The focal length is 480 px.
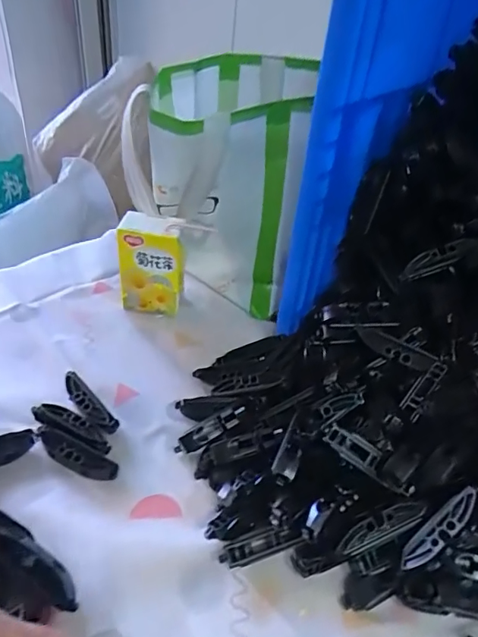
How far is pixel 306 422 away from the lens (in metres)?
0.392

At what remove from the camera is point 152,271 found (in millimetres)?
525

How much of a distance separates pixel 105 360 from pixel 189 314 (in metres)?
0.116

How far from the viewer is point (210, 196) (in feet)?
1.725

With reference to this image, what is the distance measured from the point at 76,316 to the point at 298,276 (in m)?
0.251

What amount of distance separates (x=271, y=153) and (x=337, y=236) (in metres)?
0.107

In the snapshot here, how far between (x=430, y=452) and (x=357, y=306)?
0.139 metres

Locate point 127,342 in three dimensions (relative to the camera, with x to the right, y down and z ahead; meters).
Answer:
(-0.120, 0.026, 0.523)

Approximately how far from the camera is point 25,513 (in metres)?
0.366

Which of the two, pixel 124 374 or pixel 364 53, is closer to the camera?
pixel 364 53

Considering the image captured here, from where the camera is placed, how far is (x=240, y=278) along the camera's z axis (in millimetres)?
571

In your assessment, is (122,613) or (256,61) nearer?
(122,613)

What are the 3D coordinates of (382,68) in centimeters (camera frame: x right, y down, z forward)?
(11.5, -20.0, 38.7)

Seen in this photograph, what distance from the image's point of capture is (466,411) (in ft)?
1.194

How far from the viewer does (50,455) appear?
15.77 inches

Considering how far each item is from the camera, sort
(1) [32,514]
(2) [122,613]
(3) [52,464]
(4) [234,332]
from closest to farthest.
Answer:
(2) [122,613], (1) [32,514], (3) [52,464], (4) [234,332]

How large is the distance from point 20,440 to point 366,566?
283 mm

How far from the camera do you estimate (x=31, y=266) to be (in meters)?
0.597

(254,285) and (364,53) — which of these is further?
(254,285)

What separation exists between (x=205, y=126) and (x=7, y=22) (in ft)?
4.878

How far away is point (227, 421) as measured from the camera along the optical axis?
0.425m

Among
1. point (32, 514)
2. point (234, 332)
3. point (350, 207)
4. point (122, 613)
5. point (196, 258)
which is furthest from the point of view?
point (196, 258)

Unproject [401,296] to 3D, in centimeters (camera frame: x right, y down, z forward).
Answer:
(14.4, -2.0, 42.8)
